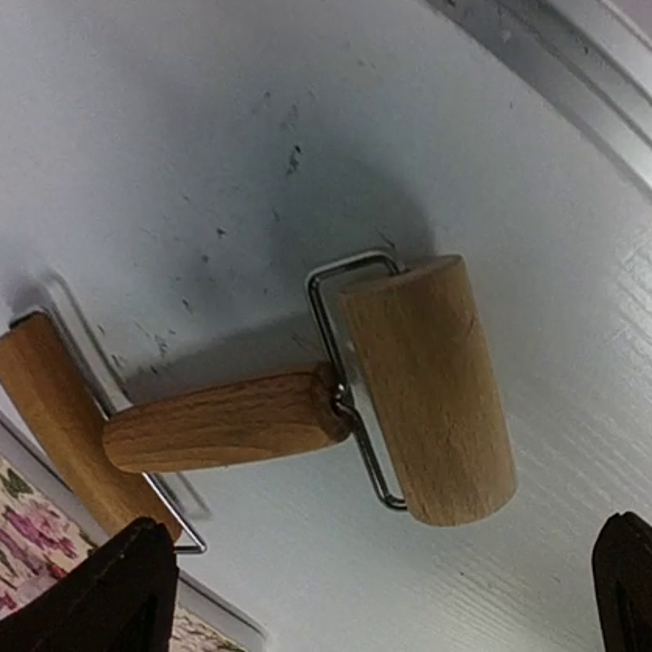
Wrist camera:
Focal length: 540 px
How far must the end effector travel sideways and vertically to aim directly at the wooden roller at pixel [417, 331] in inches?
0.1 inches right; 1.1 inches up.
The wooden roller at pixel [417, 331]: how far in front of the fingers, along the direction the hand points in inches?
1.3 inches.
